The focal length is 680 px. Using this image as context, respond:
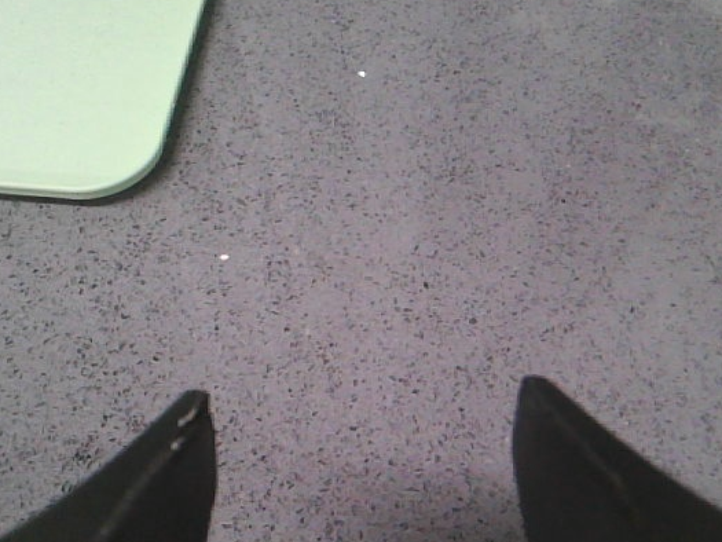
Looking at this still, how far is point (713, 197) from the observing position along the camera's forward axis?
34.8cm

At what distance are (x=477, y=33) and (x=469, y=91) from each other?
5.1cm

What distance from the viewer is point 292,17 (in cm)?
40.8

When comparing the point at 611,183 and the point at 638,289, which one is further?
the point at 611,183

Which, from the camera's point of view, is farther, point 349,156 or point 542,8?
point 542,8

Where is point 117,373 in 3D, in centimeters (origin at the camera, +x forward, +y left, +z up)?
(28.2, 10.0, -4.2)

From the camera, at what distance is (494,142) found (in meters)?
0.362

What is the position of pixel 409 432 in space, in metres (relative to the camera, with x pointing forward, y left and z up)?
(0.275, -0.019, -0.065)

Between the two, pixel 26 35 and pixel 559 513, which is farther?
pixel 26 35

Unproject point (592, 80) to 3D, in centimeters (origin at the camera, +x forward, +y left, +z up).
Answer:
(39.1, -13.4, 11.0)

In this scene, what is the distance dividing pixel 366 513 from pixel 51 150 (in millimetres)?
232

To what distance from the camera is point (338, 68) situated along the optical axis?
387mm

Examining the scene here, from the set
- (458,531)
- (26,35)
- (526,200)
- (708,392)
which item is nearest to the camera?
(458,531)

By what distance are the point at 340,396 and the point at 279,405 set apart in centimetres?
2.5

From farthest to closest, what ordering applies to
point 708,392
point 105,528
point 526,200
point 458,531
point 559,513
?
point 526,200, point 708,392, point 458,531, point 559,513, point 105,528

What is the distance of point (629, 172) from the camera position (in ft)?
1.163

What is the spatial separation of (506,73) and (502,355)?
7.10 inches

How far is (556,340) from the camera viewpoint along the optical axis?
11.82 inches

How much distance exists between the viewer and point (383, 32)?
405mm

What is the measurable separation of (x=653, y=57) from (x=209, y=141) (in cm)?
26.6

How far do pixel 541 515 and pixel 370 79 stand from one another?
0.317m

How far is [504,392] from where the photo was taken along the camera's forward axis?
0.286 m

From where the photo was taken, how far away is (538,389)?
0.109 m
